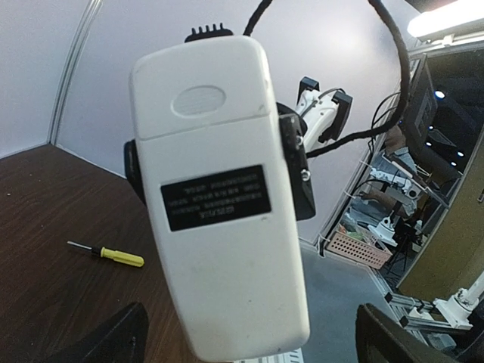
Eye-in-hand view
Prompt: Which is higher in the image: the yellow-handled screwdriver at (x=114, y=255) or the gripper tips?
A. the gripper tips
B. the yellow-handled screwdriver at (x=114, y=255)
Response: B.

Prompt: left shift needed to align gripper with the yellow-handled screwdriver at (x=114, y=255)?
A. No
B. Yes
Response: B.

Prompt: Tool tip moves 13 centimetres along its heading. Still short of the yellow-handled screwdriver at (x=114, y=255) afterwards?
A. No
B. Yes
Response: B.

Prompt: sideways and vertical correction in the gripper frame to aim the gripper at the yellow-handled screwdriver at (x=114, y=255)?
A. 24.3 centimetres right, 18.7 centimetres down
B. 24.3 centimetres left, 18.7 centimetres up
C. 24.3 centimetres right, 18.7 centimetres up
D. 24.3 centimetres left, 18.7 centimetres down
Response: D.

